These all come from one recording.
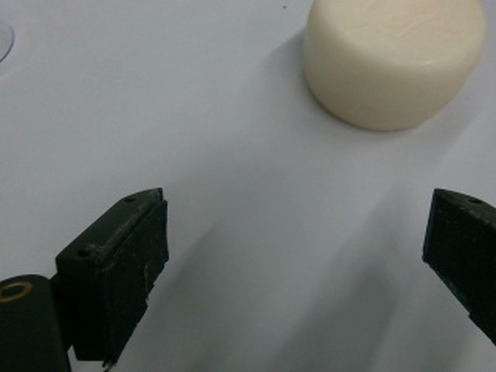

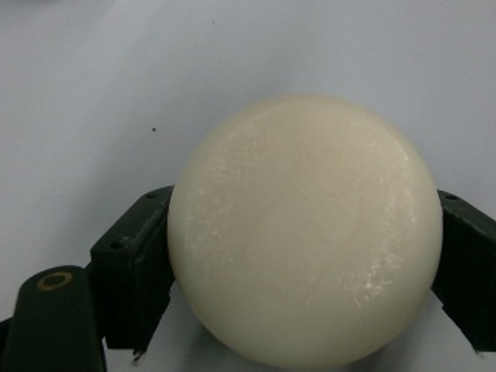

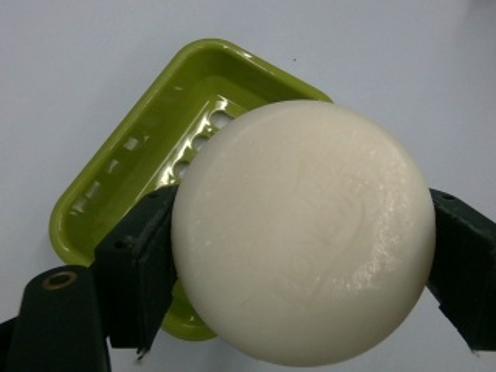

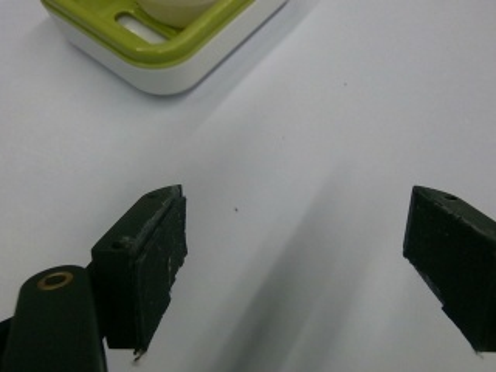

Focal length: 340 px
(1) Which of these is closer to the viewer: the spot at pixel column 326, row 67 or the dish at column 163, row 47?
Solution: the dish at column 163, row 47
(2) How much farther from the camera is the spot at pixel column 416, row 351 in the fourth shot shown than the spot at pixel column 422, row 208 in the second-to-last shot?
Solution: 6.3 centimetres
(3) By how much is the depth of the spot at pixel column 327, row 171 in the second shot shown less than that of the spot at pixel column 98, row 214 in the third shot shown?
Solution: 10.0 centimetres
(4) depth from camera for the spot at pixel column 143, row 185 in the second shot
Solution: 11.9 centimetres
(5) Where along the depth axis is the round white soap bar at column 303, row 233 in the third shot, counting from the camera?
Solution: 7.2 centimetres
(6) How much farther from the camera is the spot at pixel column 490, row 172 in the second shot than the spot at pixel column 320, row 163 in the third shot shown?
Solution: 3.3 centimetres
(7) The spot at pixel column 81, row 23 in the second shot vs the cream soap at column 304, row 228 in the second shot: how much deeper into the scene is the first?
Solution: 6.8 centimetres
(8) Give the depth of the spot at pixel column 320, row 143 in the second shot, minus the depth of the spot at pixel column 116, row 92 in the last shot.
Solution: -11.7 centimetres
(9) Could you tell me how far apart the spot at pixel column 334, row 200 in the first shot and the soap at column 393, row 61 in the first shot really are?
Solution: 5.3 centimetres
